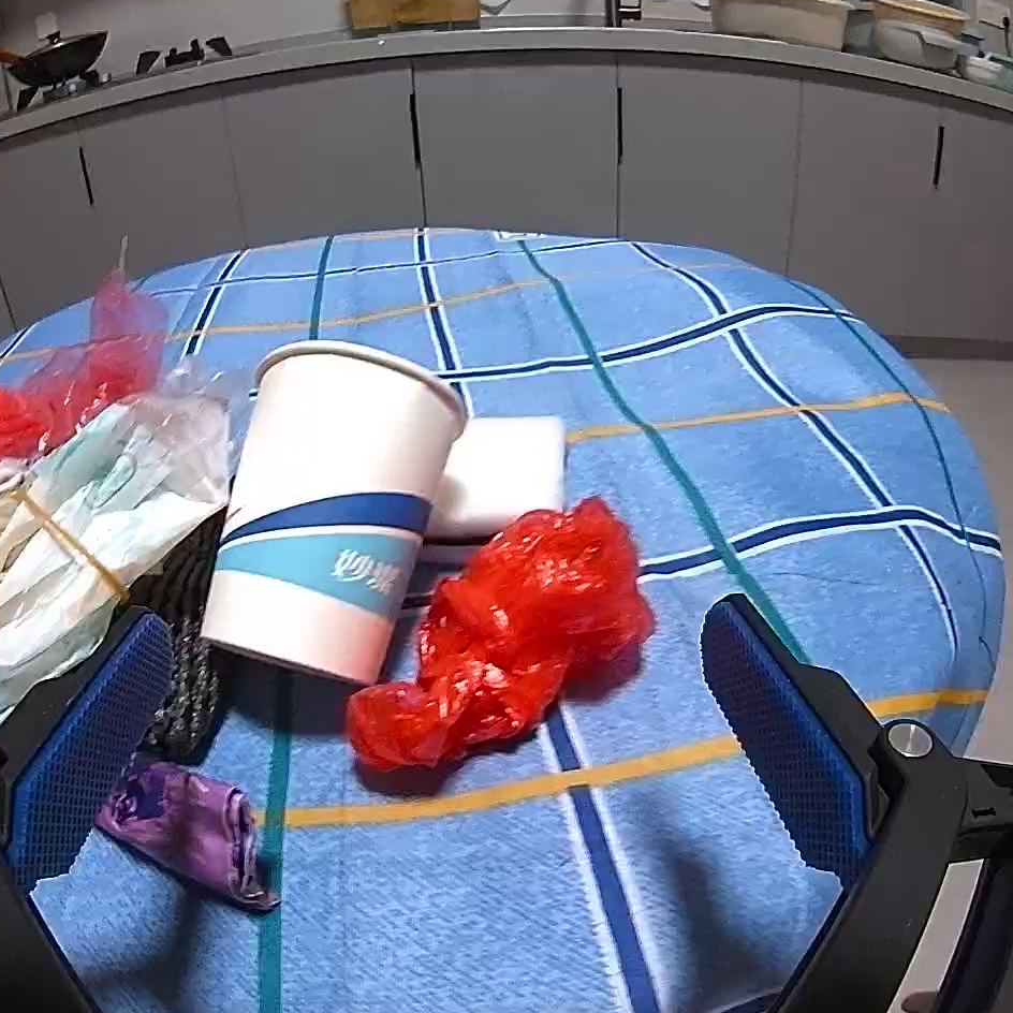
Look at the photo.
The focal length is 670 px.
Operator: How far should the jaws open to grab the paper cup located at x=351, y=430 in inches?
Robot: 2.2
Operator: Farther one, the paper cup located at x=351, y=430 or the purple wrapper located at x=178, y=818?
Robot: paper cup
